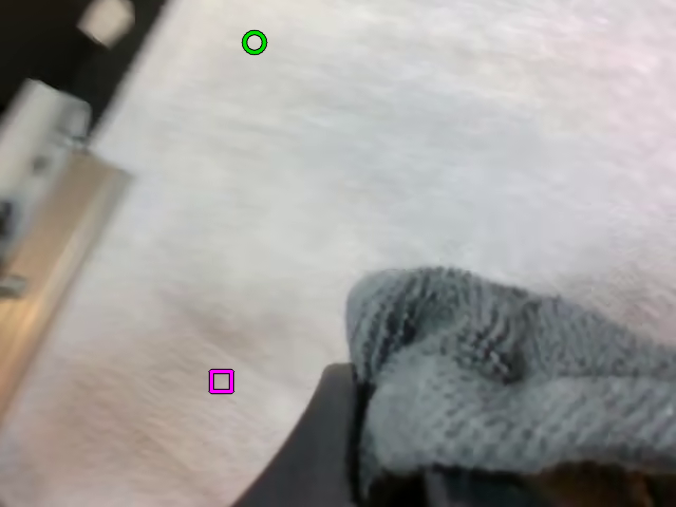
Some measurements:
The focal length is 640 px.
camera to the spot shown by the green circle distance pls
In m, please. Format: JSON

{"value_m": 0.504}

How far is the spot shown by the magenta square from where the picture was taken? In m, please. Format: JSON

{"value_m": 0.400}

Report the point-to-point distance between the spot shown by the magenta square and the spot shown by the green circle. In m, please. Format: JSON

{"value_m": 0.267}

